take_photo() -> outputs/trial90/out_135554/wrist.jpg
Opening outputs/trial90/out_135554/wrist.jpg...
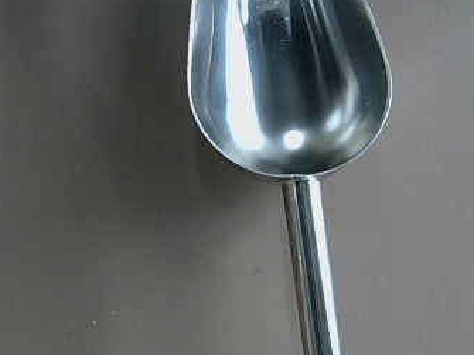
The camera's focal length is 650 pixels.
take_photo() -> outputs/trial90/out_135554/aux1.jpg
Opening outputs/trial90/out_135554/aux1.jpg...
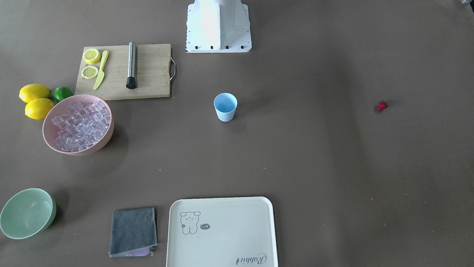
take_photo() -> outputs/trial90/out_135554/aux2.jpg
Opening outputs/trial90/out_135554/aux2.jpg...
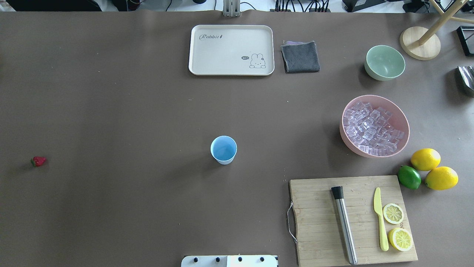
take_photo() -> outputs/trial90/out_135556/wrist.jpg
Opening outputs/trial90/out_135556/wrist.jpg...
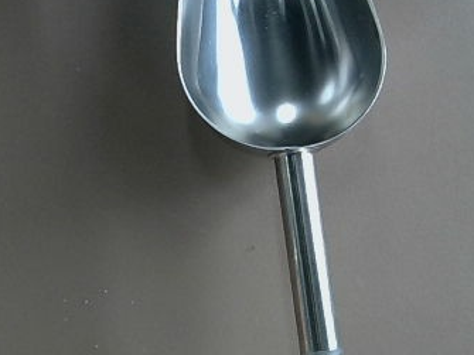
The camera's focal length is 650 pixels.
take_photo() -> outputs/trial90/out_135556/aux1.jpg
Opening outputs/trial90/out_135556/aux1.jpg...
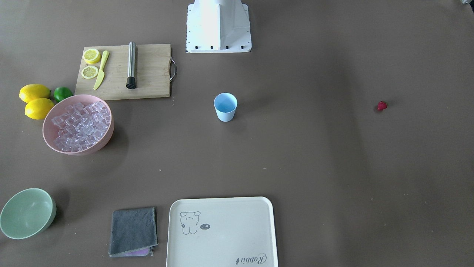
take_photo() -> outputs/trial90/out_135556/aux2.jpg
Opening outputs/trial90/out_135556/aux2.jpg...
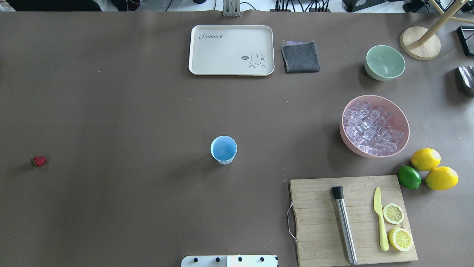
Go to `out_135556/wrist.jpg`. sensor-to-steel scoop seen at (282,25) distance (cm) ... 33
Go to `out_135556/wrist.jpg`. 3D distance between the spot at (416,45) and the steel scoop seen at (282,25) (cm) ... 8
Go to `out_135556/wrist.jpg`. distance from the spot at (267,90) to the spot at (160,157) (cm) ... 7
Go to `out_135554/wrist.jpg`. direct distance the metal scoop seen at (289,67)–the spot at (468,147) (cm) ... 11
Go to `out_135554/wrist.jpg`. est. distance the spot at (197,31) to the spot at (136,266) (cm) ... 12
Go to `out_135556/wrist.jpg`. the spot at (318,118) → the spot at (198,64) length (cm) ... 6
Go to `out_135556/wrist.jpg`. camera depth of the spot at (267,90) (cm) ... 32
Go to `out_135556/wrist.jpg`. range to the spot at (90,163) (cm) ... 34
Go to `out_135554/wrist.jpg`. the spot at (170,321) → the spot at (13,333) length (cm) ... 8
